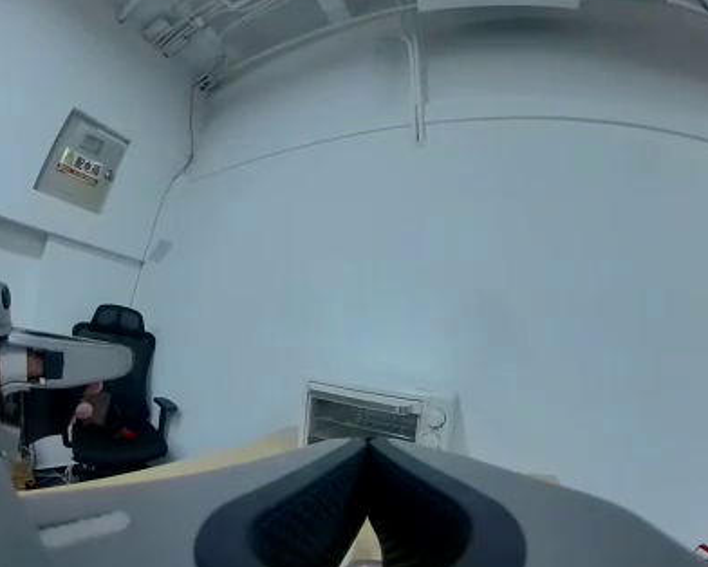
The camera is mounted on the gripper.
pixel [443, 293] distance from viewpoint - 0.91 m
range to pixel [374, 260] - 1.04 m
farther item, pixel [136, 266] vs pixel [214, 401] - Pixel [136, 266]
